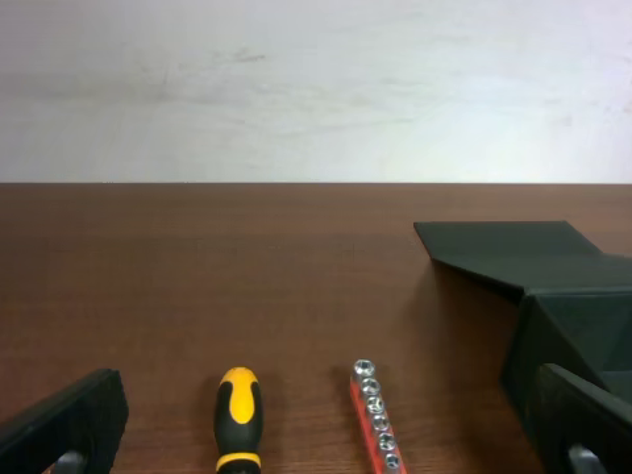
farther from lens, the container located at (620, 316) or the surface at (146, 217): surface at (146, 217)
the screwdriver located at (237, 415) camera distance (millimetres): 250
farther item, the surface at (383, 302) vs the surface at (224, 88): surface at (224, 88)
camera-nearest of the surface at (578, 99) and the surface at (597, 395): surface at (597, 395)
the surface at (219, 159) z-depth (millimetres): 596
dist the screwdriver located at (237, 415) to the container located at (620, 316) (millimetres): 264
